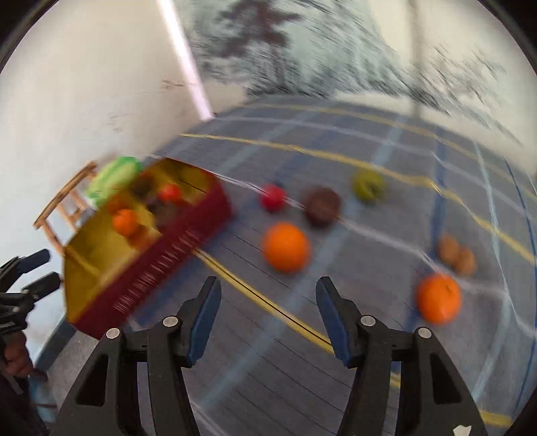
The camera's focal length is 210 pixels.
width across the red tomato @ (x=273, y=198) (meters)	0.028
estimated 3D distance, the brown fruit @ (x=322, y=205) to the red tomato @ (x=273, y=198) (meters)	0.054
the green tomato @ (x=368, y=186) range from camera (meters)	0.193
